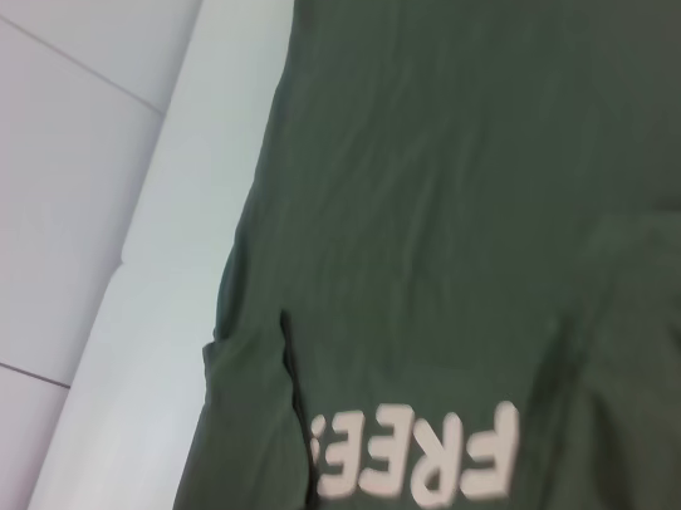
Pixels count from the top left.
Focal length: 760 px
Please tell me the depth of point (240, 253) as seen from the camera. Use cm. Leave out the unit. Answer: 68.7
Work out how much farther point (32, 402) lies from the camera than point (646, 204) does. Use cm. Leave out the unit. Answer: 52.1
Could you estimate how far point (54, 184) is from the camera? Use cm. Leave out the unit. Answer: 95.2
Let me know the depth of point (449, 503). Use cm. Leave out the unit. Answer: 39.6
